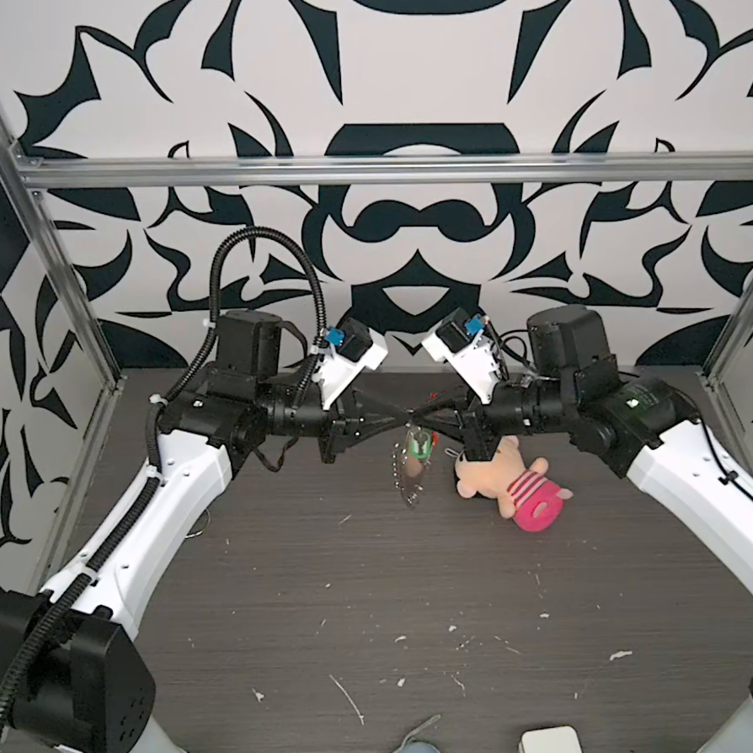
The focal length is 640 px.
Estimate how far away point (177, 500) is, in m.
0.519
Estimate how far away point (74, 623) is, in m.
0.461
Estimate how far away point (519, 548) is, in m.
0.995
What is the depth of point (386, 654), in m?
0.897
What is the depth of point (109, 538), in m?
0.482
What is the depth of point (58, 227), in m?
1.044
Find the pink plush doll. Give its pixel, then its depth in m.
(525, 495), 0.987 m
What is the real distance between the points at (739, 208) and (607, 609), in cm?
68.0
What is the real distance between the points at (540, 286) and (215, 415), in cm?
75.3
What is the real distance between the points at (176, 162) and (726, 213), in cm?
88.2
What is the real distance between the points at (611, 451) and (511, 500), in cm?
44.7
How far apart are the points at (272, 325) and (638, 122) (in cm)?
66.7
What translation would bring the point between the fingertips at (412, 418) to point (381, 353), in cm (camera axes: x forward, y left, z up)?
-7.9, 3.4, 6.4
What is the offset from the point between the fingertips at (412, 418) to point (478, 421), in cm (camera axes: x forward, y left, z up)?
-8.8, -6.3, -0.6
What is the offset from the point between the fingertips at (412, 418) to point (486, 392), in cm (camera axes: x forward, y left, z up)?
-8.0, -7.2, 2.4
